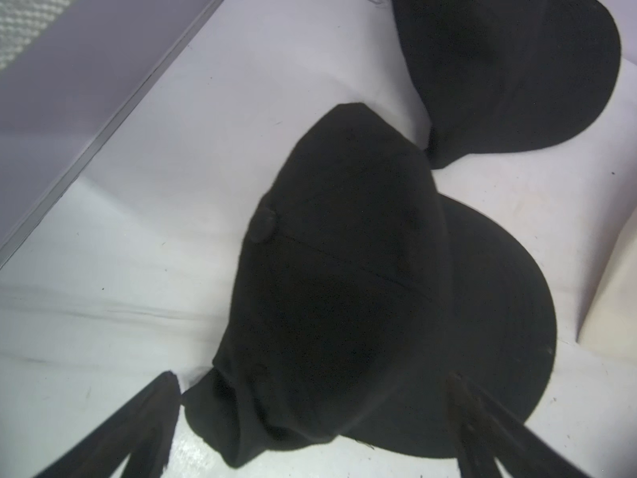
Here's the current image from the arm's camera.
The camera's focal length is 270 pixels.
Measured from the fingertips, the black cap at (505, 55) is 22.4 cm away.
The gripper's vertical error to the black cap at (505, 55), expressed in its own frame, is 10.8 cm up.
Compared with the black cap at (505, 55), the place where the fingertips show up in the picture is lower.
